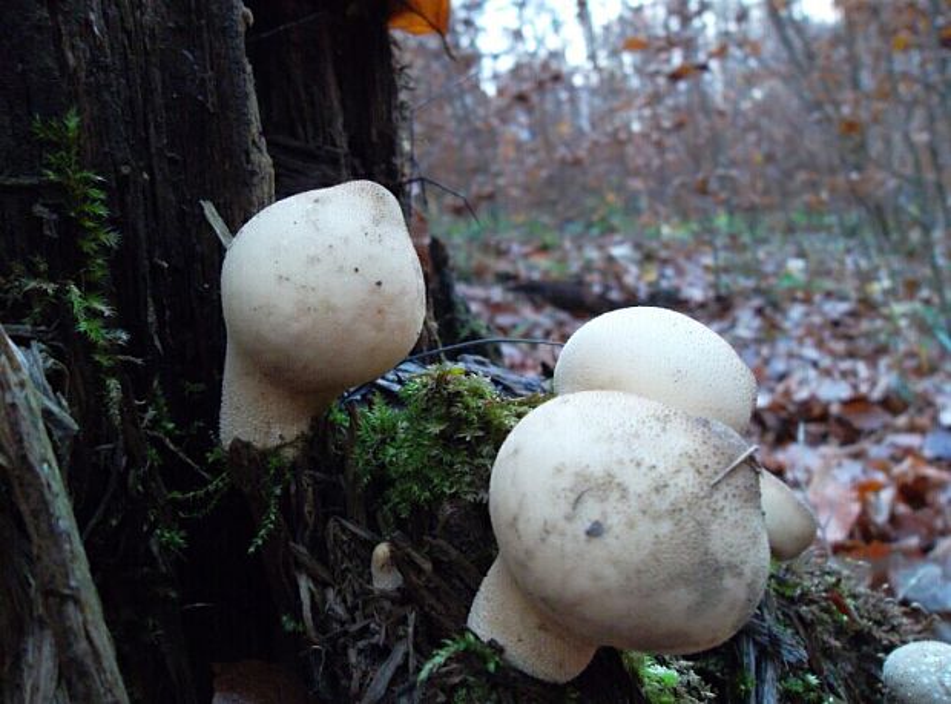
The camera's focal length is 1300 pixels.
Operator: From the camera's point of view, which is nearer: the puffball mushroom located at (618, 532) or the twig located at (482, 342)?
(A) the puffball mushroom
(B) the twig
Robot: A
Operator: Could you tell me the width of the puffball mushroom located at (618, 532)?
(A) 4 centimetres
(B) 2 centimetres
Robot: A
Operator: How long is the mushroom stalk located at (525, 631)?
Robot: 2 centimetres
